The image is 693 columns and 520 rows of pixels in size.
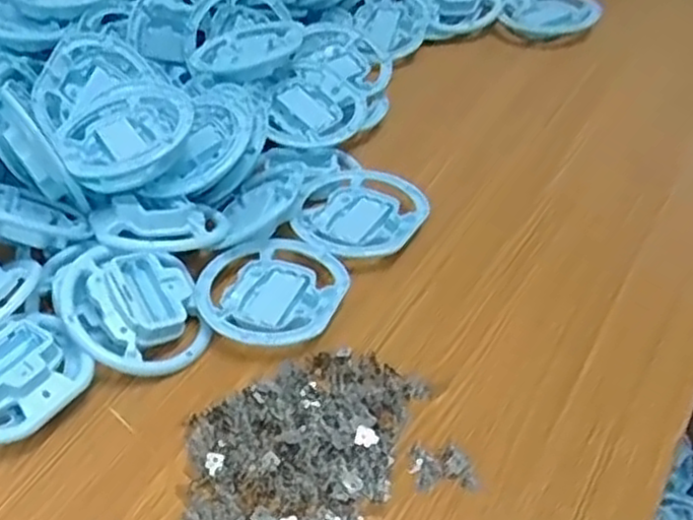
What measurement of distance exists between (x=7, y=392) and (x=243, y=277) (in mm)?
190

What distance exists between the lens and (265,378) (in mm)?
485

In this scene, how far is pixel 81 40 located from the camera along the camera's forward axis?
25.61 inches

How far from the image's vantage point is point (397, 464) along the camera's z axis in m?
0.443

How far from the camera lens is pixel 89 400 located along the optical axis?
0.469 meters

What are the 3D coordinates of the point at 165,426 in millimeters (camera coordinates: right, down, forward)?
(-114, 104, 456)

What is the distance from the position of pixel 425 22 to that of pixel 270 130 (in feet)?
0.914

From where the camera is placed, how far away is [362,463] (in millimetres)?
436

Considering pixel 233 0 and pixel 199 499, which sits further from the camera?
pixel 233 0

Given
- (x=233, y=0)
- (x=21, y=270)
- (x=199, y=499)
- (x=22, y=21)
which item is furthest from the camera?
(x=233, y=0)

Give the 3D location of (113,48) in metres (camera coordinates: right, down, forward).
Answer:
(-0.202, -0.181, 0.653)

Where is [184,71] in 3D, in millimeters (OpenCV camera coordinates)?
(-160, -182, 744)

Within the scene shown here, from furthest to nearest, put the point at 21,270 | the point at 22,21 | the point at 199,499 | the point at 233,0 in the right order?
the point at 233,0 > the point at 22,21 > the point at 21,270 > the point at 199,499

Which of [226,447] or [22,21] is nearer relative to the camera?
[226,447]

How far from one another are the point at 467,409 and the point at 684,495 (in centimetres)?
80.3

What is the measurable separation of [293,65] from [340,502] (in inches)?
18.00

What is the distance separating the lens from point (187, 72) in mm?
745

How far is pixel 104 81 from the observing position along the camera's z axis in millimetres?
631

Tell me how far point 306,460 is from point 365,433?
1.55 inches

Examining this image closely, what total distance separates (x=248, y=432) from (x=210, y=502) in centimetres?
5.3

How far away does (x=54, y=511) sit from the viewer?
41.3 cm

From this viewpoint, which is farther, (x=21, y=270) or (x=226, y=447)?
(x=21, y=270)

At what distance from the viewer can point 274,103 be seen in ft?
2.264
